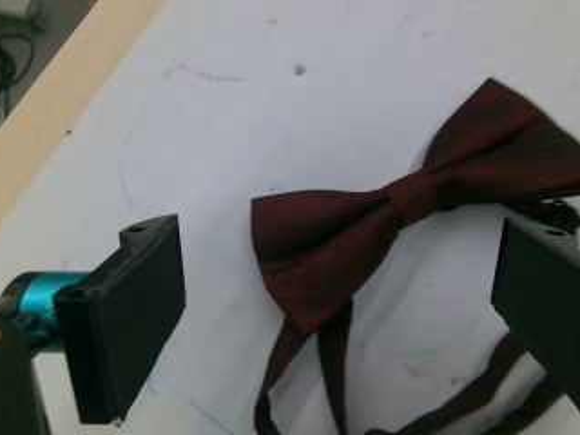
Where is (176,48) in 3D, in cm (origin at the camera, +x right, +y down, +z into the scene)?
(-5.9, -8.8, 20.5)

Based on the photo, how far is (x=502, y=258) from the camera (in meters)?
0.096

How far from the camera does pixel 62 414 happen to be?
6.53 inches

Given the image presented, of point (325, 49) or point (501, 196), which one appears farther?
point (325, 49)

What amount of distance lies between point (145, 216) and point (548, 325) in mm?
159

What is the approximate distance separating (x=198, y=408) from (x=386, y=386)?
7.3cm

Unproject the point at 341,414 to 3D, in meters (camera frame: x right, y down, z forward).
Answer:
(0.018, 0.070, 0.139)

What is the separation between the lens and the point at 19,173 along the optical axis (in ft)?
0.757

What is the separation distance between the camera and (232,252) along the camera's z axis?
167 mm

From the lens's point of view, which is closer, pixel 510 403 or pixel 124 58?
pixel 510 403

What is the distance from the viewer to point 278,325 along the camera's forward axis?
0.508 ft

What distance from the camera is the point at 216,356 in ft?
0.515

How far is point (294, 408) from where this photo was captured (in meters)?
0.145

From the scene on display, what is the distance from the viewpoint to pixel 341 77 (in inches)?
7.01

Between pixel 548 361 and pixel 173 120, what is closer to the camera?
pixel 548 361

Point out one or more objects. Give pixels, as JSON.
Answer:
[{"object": "dark red bow tie", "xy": [410, 212]}]

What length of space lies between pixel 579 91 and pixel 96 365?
0.609 feet

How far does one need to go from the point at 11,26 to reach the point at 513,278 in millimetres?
1555
